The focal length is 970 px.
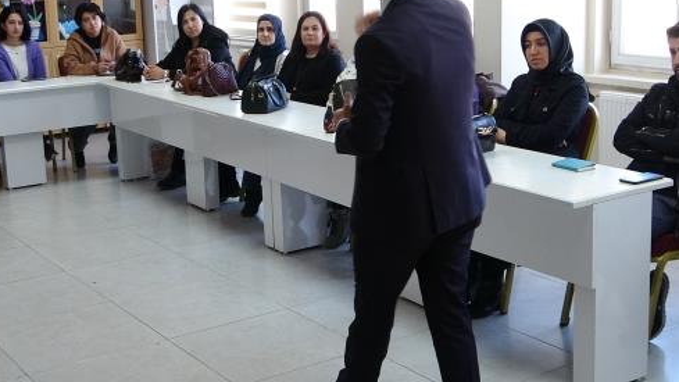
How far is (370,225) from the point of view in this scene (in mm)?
2674

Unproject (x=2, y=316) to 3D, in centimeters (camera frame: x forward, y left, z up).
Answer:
(412, 144, -53)

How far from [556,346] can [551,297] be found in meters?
0.55

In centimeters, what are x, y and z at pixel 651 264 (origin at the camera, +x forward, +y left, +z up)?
(379, -119, -28)

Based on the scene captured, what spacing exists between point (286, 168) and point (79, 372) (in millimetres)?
1534

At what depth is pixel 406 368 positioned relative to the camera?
3501 mm

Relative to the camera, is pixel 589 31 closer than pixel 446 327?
No

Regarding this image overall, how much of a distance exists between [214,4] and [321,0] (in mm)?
1407

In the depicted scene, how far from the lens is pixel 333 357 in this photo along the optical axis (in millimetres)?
3605

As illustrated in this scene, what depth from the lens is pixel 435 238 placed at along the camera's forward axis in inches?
103

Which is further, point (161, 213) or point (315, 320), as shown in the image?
point (161, 213)

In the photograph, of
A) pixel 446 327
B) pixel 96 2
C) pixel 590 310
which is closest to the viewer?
pixel 446 327

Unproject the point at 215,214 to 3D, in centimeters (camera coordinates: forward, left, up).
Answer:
(567, 72, -14)

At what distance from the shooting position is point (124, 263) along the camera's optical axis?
4793 millimetres

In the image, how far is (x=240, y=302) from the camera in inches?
166

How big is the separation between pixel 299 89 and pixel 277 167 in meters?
0.95

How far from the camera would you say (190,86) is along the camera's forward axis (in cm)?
576

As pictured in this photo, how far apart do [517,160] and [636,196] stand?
0.58m

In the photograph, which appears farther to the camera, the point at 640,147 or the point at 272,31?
the point at 272,31

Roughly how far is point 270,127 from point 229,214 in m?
1.13

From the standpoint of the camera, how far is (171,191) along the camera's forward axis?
626 cm

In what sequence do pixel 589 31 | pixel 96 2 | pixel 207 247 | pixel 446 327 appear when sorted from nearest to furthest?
1. pixel 446 327
2. pixel 207 247
3. pixel 589 31
4. pixel 96 2

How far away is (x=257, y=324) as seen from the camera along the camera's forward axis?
13.0ft
